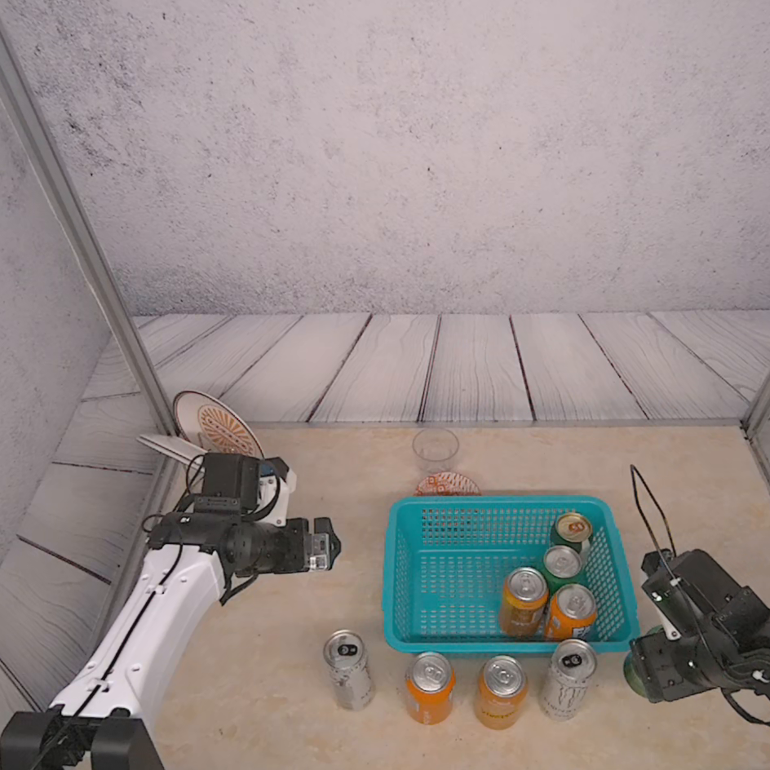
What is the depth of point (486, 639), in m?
0.940
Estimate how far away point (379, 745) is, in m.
0.842
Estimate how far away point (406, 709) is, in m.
0.862
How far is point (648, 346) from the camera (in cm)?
113.0
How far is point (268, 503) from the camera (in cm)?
72.9
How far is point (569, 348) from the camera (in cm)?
113.0
